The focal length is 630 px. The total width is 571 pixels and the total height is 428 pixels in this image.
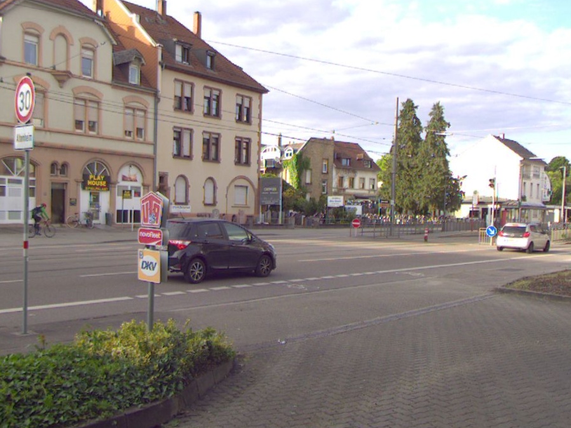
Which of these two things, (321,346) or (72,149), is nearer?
(321,346)

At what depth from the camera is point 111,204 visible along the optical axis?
135 feet

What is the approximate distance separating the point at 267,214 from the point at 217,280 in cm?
4643

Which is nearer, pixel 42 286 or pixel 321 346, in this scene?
pixel 321 346

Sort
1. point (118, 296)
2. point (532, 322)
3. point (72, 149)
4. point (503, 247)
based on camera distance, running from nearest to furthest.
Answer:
1. point (532, 322)
2. point (118, 296)
3. point (503, 247)
4. point (72, 149)

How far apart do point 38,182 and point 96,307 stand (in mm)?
28790

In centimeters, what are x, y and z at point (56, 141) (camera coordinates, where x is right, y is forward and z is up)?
(-1409, 3754, 425)

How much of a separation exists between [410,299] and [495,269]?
764 cm

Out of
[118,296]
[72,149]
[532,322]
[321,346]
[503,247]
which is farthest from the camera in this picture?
[72,149]

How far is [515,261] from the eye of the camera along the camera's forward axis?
2278 centimetres

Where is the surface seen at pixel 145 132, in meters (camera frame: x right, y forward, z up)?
(-9.94, 43.55, 5.52)

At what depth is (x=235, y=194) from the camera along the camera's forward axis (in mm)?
52151

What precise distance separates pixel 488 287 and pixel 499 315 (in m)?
4.08

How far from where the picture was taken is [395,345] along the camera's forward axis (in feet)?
26.6

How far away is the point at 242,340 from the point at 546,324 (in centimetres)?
464

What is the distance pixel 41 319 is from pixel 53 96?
31615mm

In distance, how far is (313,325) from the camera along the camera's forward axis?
9486 mm

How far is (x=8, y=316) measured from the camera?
9.50 meters

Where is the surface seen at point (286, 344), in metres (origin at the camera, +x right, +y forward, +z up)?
(0.01, 7.91, -1.59)

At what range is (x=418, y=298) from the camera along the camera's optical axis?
12.8 meters

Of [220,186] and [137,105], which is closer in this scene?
[137,105]

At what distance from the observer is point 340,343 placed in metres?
8.10

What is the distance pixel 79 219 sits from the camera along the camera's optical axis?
3904 cm
